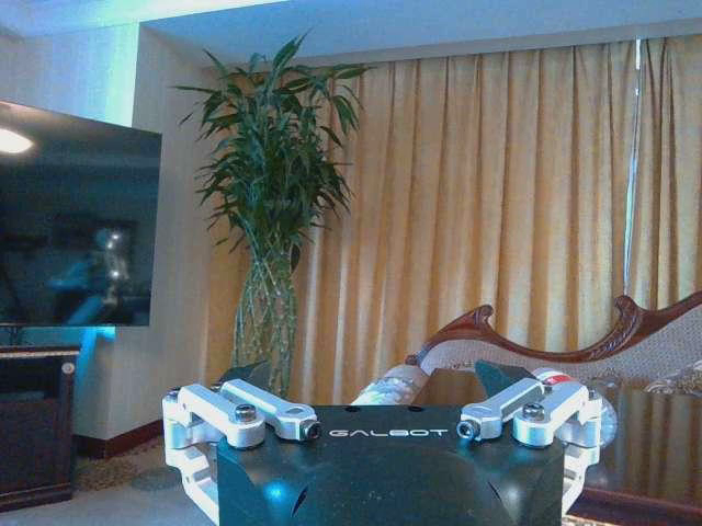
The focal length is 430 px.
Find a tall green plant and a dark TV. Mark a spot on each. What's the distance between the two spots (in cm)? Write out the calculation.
Tall green plant: pixel (271, 174), depth ≈ 198.1 cm
Dark TV: pixel (79, 178), depth ≈ 191.5 cm
Gap across the image ≈ 85.2 cm
Depth gap = 198.1 - 191.5 = 6.6 cm
Total distance = sqrt(gap across the image^2 + depth gap^2) = sqrt(85.2^2 + 6.6^2) = 85.5 cm
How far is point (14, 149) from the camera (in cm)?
178.8
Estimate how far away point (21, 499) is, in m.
1.703
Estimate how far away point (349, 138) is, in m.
2.701
